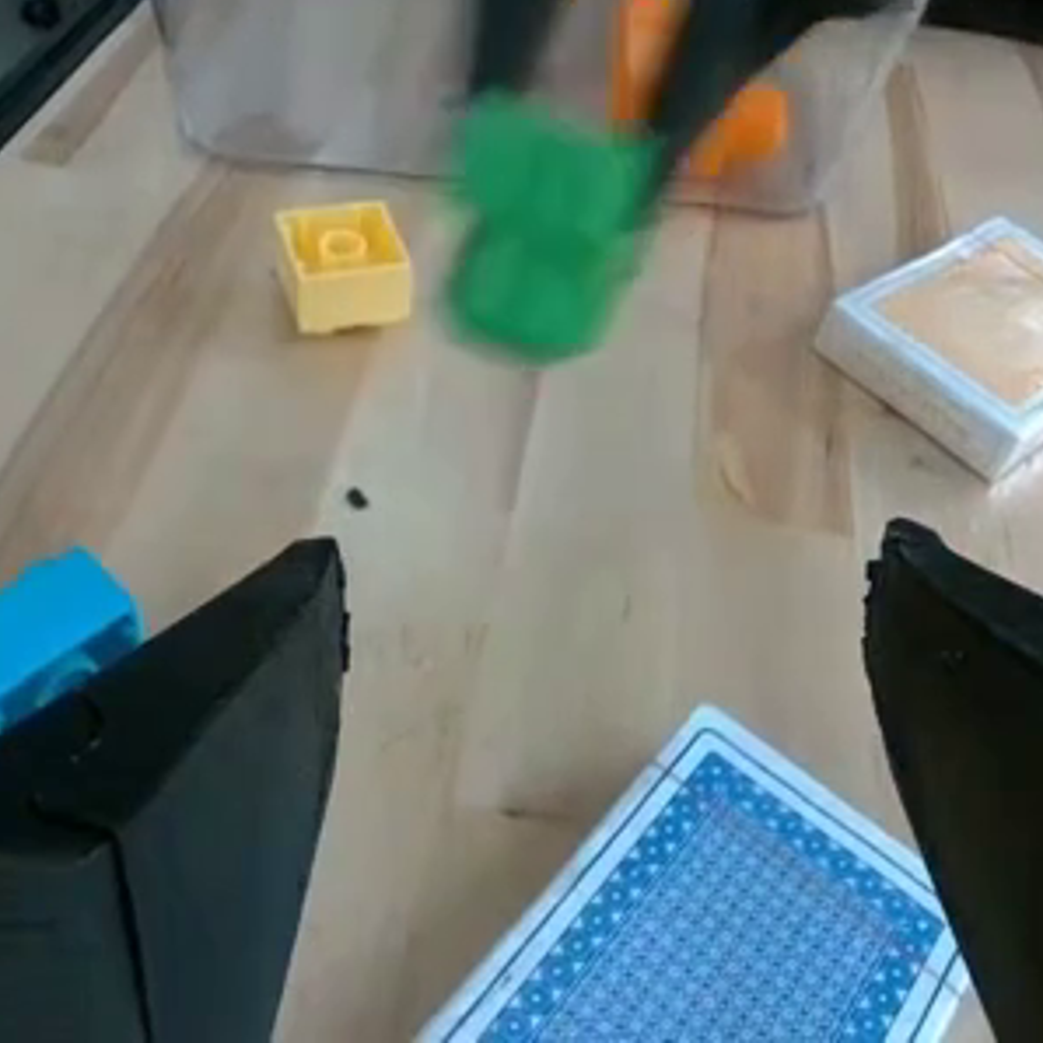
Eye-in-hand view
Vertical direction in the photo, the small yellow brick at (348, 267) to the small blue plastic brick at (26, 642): down.
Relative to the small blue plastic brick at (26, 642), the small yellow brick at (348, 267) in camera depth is farther.
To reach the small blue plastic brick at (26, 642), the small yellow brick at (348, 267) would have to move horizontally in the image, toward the left.
